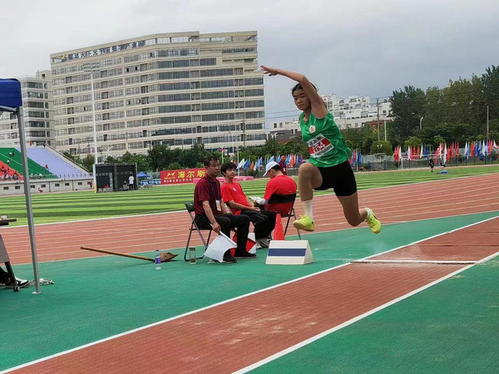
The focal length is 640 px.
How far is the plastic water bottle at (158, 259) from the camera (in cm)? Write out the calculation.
Endpoints: (158, 249), (158, 269)
Actual size ≈ 29.6 cm
Size in pixels = 269 - 249 = 20 px
Depth = focal length · actual size / size in pixels = 640 · 29.6 / 20 = 947.2 cm
